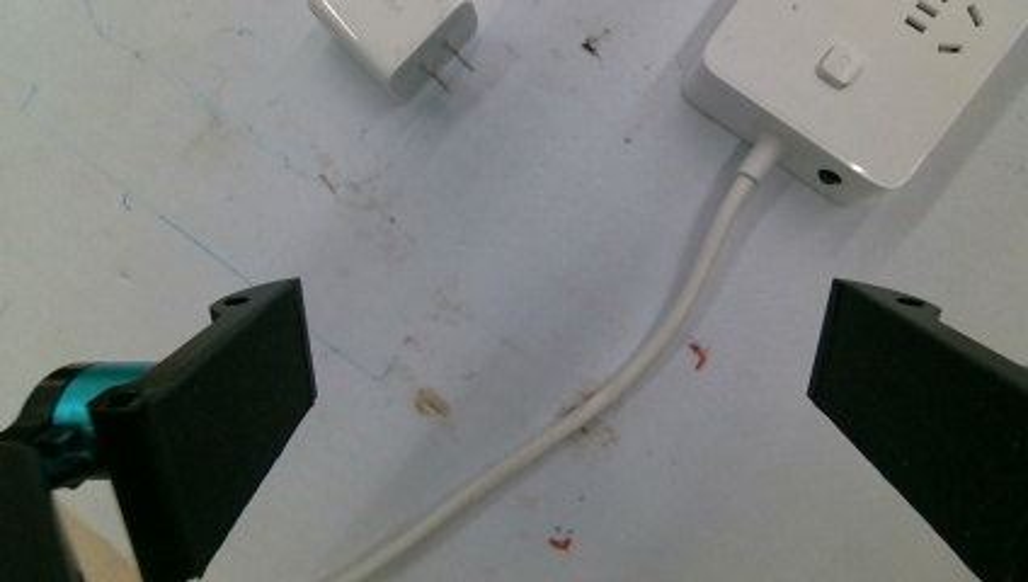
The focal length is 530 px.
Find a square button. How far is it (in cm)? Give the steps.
Position in the image: (840, 66)
Endpoints: (825, 81), (852, 53)
Size in pixels = √((852 - 825)² + (81 - 53)²) = 39 px
Physical size ≈ 1.4 cm
Distance from the camera = focal length · physical size / size in pixels = 530 · 1.4 / 39 = 19.0 cm
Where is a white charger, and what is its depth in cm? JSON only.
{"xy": [401, 37], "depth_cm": 19.9}
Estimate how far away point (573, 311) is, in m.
0.22
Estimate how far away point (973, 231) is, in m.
0.21
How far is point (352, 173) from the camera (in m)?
0.23
